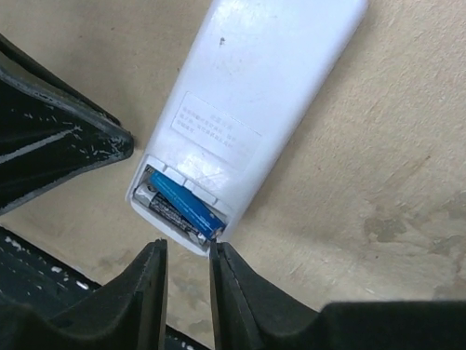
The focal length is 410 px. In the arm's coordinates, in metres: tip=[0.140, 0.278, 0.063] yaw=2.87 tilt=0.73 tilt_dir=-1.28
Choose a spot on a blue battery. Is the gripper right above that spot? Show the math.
Blue battery: pixel (189, 208)
Where the gripper would land: (221, 220)
Gap right in the picture ≈ -0.015 m
Gap up in the picture ≈ 0.004 m
Picture right, in the arm's axes = (cos(yaw), sin(yaw)) = (cos(2.87), sin(2.87)) = (-0.963, 0.268)
Picture up, in the arm's axes = (-sin(yaw), cos(yaw)) = (-0.268, -0.963)
Move = gap right × picture right + gap up × picture up = -0.015 × (-0.963, 0.268) + 0.004 × (-0.268, -0.963) = (0.013, -0.008) m
New position = tip + move = (0.140, 0.278) + (0.013, -0.008) = (0.153, 0.270) m
Length of the move = √(0.013² + (-0.008)²) = 0.015 m
Lined up (within 0.02 m)? 0.015 < 0.02, so yes
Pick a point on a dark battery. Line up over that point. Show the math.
Dark battery: pixel (158, 206)
Where the gripper would land: (221, 220)
Gap right in the picture ≈ -0.034 m
Gap up in the picture ≈ 0.001 m
Picture right, in the arm's axes = (cos(yaw), sin(yaw)) = (cos(2.87), sin(2.87)) = (-0.963, 0.268)
Picture up, in the arm's axes = (-sin(yaw), cos(yaw)) = (-0.268, -0.963)
Move = gap right × picture right + gap up × picture up = -0.034 × (-0.963, 0.268) + 0.001 × (-0.268, -0.963) = (0.032, -0.010) m
New position = tip + move = (0.140, 0.278) + (0.032, -0.010) = (0.172, 0.268) m
Length of the move = √(0.032² + (-0.010)²) = 0.034 m
Lined up before the move (within 0.02 m)? 0.034 ≥ 0.02, so no
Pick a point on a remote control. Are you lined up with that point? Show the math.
Remote control: pixel (258, 76)
Where the gripper would land: (221, 220)
Gap right in the picture ≈ 0.015 m
Gap up in the picture ≈ 0.061 m
Picture right, in the arm's axes = (cos(yaw), sin(yaw)) = (cos(2.87), sin(2.87)) = (-0.963, 0.268)
Picture up, in the arm's axes = (-sin(yaw), cos(yaw)) = (-0.268, -0.963)
Move = gap right × picture right + gap up × picture up = 0.015 × (-0.963, 0.268) + 0.061 × (-0.268, -0.963) = (-0.031, -0.055) m
New position = tip + move = (0.140, 0.278) + (-0.031, -0.055) = (0.109, 0.223) m
Length of the move = √((-0.031)² + (-0.055)²) = 0.063 m
Lined up (within 0.02 m)? 0.063 ≥ 0.02, so no
